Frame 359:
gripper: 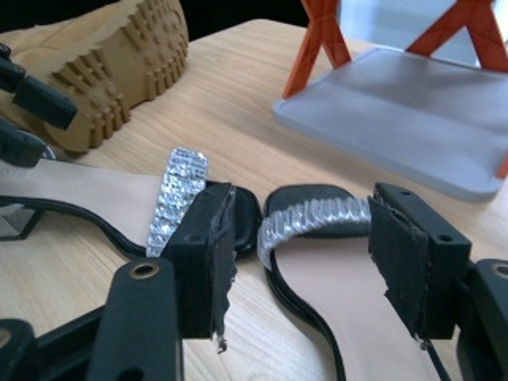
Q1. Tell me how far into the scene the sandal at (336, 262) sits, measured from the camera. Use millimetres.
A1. 225

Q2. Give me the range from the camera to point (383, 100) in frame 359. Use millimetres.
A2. 391

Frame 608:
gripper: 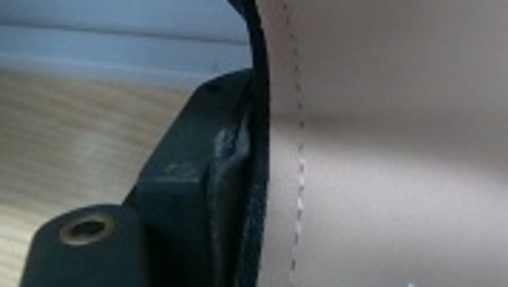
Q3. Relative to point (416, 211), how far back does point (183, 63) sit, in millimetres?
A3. 90

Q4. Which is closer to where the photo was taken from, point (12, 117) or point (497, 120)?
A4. point (497, 120)

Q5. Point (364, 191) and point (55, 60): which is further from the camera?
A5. point (55, 60)

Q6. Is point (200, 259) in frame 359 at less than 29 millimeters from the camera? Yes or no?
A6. no

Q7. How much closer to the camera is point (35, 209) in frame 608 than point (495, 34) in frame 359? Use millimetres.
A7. 225

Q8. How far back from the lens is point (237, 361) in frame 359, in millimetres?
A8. 198

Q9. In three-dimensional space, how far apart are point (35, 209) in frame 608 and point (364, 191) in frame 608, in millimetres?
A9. 128

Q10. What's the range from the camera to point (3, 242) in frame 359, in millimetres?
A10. 284

